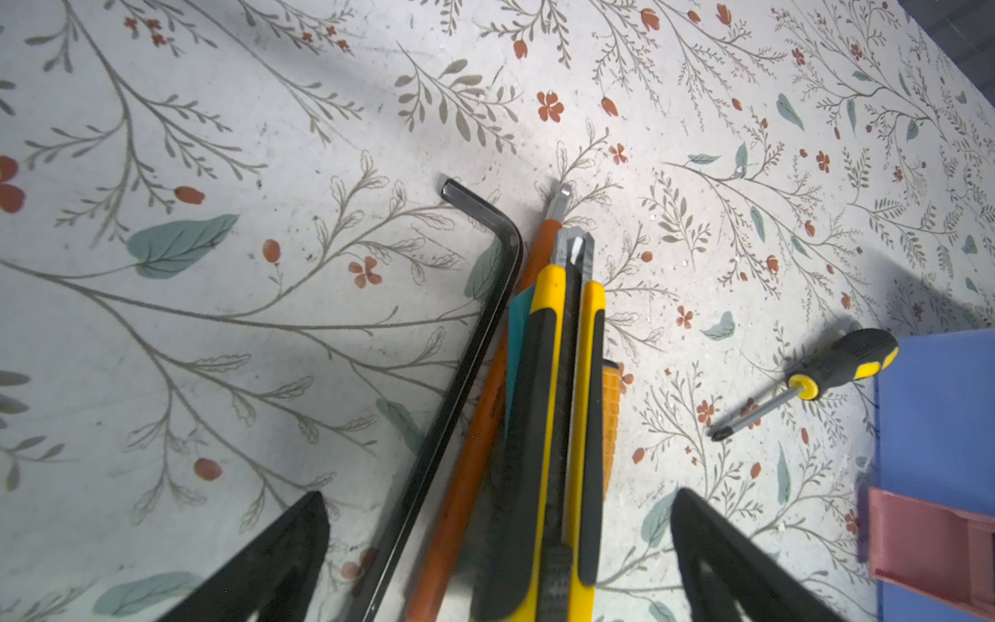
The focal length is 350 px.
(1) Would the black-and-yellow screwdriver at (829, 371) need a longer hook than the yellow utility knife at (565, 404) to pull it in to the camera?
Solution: yes
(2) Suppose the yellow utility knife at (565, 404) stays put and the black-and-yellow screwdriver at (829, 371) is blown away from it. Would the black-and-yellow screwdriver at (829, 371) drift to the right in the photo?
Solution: yes
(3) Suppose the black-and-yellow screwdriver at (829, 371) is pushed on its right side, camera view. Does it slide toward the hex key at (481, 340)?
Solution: yes
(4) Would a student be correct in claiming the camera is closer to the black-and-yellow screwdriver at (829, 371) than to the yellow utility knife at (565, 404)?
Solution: no
